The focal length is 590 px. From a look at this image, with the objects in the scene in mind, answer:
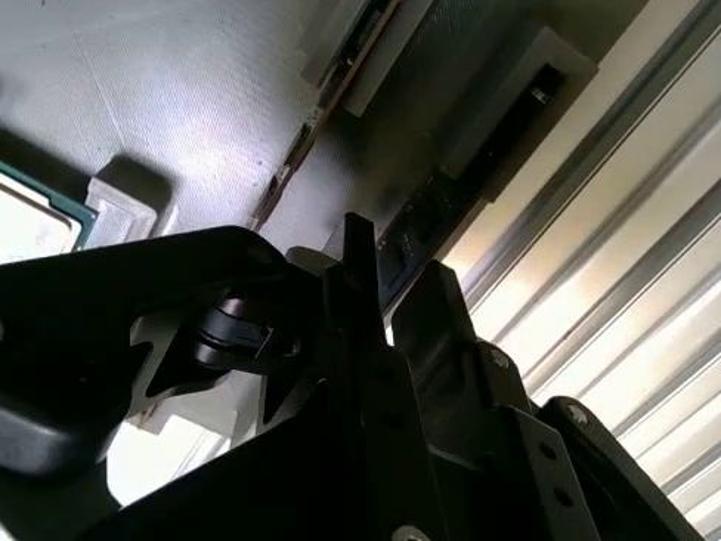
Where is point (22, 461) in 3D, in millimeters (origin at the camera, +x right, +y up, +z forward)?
(-38, -22, 65)

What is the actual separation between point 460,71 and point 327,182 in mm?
43

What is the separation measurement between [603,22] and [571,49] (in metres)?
0.028

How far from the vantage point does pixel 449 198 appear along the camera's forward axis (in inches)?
5.38

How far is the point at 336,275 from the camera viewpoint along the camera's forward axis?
0.382ft

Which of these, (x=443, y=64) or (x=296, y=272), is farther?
(x=443, y=64)

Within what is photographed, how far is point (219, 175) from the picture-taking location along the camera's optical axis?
15.3 cm

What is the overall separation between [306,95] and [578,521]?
4.29 inches

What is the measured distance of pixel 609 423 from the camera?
0.202 m

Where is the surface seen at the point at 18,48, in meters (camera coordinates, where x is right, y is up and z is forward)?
(-0.080, 0.052, 0.137)

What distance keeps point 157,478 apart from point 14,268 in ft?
0.523

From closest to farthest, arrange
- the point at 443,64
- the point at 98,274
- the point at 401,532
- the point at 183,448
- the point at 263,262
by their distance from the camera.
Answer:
the point at 401,532, the point at 98,274, the point at 263,262, the point at 443,64, the point at 183,448

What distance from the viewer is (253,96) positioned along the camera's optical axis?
0.143 m

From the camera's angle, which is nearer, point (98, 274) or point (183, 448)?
point (98, 274)

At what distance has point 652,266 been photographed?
172mm

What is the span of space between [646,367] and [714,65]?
95 mm

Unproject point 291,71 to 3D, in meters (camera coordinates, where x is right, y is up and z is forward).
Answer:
(-0.016, 0.047, 0.140)

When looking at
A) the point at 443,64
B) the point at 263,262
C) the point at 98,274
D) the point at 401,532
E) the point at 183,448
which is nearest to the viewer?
the point at 401,532

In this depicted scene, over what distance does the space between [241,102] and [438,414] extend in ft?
0.286

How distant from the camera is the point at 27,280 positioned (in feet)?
0.261

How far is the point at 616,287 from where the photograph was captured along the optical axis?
17.5 centimetres

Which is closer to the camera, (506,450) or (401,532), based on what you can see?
(401,532)

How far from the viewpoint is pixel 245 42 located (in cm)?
13.7
